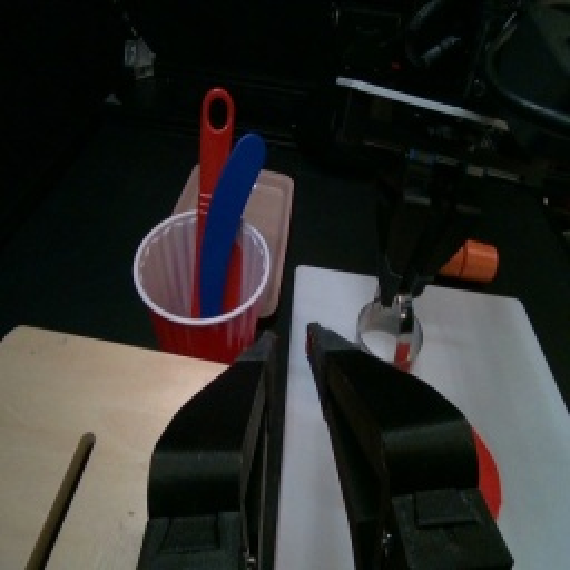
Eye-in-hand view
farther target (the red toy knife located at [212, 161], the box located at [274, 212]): the box
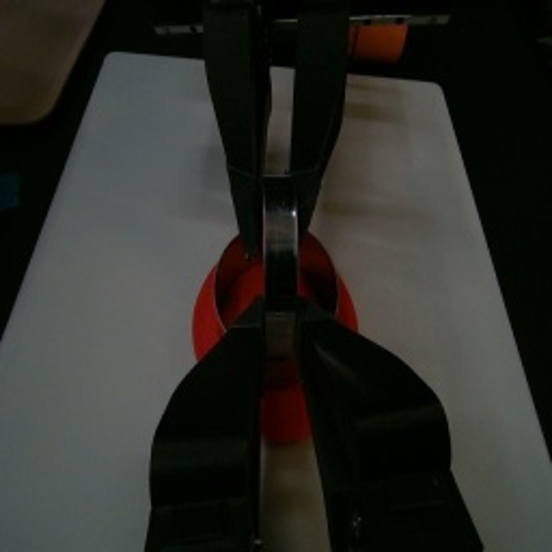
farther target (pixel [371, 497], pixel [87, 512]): pixel [87, 512]
